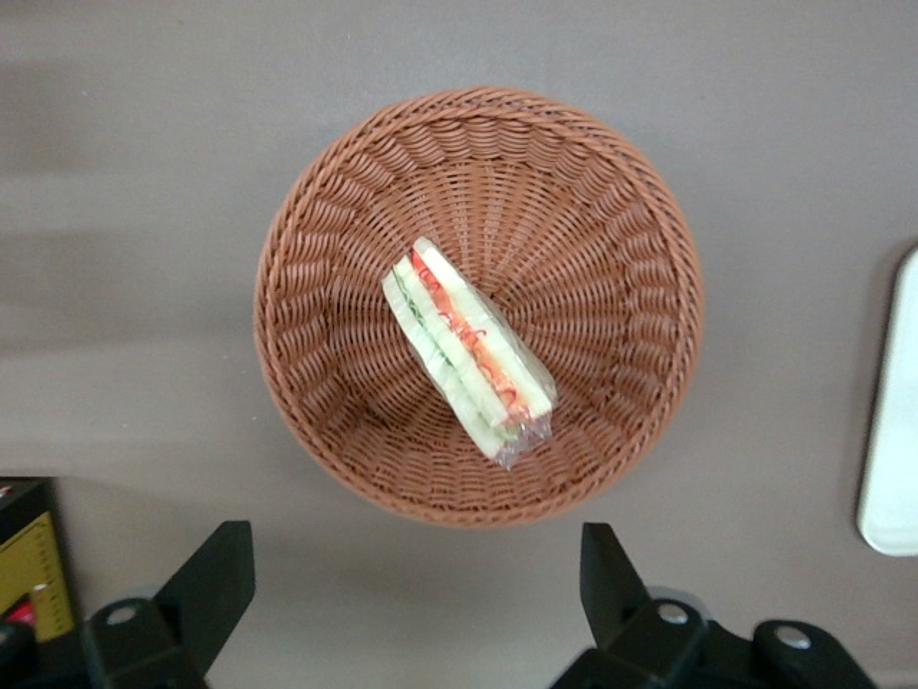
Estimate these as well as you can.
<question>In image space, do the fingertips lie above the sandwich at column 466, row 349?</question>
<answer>No.</answer>
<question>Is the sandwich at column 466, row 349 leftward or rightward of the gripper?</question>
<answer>The sandwich at column 466, row 349? right.</answer>
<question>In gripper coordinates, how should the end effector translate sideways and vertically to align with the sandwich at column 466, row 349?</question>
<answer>It's 0.015 m to the right and 0.026 m up in the gripper's frame.</answer>
